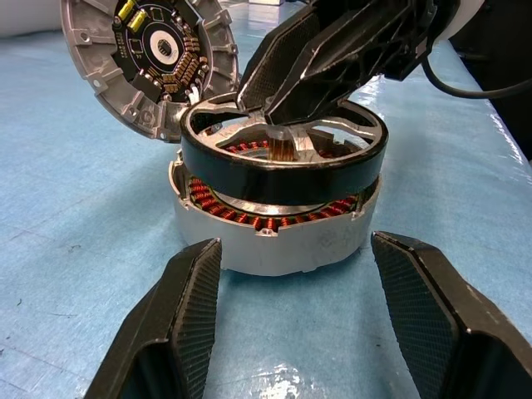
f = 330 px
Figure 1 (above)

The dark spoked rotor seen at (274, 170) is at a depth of 11.0 cm.
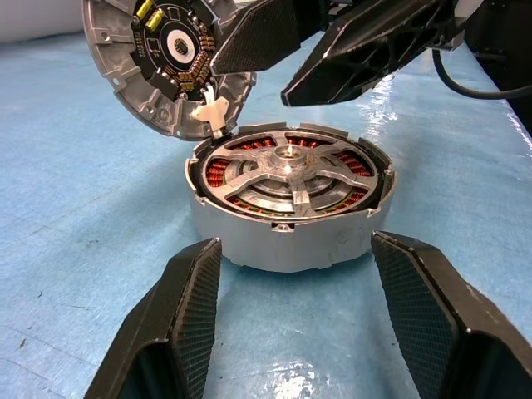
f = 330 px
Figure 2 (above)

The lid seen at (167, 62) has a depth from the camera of 15.5 cm.
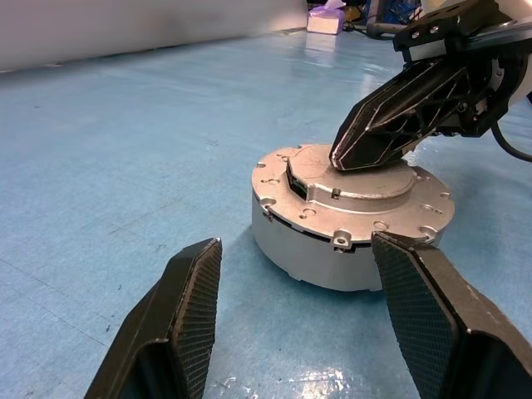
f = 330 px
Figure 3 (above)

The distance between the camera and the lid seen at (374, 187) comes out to 13.5 cm.
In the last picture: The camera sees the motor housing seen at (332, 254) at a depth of 12.6 cm.
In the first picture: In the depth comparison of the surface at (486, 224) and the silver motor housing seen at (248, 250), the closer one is the silver motor housing seen at (248, 250).
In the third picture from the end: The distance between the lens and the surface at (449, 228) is 17.1 cm.
